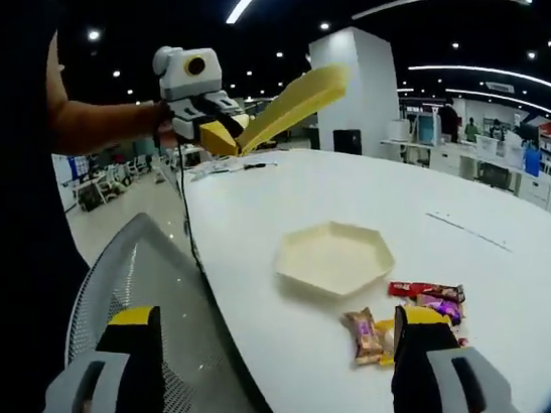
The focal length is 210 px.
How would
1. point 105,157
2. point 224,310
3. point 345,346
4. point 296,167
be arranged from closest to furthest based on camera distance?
point 345,346, point 224,310, point 296,167, point 105,157

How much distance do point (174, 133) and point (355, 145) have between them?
290.6 centimetres

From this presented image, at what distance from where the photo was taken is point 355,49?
2243 millimetres

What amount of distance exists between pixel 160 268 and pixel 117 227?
3.33 meters

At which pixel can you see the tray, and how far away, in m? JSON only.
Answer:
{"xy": [333, 258], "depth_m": 0.386}

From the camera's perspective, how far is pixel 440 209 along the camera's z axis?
0.52 metres

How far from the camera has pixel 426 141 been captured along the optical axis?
199.0 centimetres

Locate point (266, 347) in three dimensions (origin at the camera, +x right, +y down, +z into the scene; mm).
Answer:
(-12, 179, 230)

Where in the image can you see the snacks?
(436, 305)

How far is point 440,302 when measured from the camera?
0.699ft

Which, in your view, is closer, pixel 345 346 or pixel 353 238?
pixel 345 346

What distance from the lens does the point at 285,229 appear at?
0.53 meters

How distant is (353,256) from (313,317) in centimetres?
16.0

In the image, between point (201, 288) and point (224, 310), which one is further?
point (201, 288)

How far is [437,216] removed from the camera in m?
0.48

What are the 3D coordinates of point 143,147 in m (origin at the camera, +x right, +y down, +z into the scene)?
(-4.395, -2.010, 5.950)

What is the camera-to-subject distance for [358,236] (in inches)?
16.60

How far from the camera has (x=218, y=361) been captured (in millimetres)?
216

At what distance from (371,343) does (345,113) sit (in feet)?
10.60
